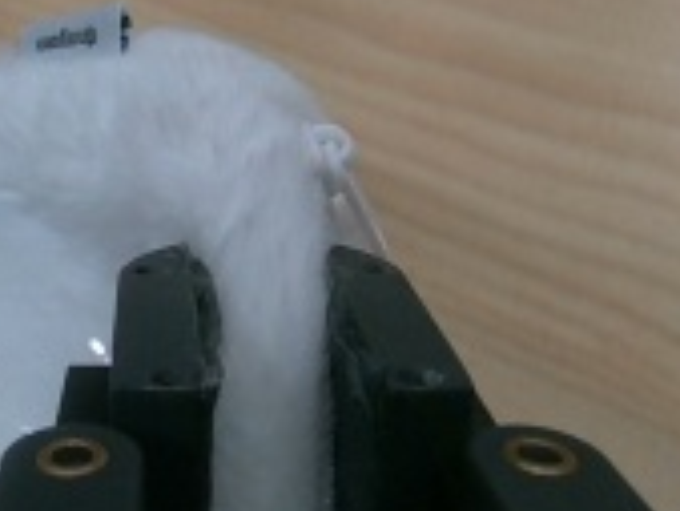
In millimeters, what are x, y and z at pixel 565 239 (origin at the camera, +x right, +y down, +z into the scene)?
(42, -3, 178)

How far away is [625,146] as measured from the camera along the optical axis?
0.630ft

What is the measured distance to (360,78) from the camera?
0.204m

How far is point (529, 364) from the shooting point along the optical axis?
6.41 inches

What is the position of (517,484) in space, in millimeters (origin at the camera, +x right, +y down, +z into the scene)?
(13, 18, 70)

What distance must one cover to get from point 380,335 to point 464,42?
0.457ft

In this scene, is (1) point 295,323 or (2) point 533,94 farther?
(2) point 533,94

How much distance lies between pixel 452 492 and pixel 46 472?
3.4cm

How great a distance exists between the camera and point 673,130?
0.638 feet

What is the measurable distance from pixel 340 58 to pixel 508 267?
6.7 cm

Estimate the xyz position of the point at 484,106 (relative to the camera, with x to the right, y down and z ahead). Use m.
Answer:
(0.030, -0.032, 0.199)

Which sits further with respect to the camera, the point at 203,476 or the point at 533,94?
the point at 533,94

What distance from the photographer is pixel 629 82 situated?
203mm

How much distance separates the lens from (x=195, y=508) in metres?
0.076

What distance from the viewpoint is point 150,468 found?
7.4 cm

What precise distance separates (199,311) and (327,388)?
0.015 m

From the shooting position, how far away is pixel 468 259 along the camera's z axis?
0.576ft

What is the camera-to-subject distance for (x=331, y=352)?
9.1 cm

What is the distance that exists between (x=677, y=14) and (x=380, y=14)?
6.6 centimetres

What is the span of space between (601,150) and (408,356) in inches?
4.82
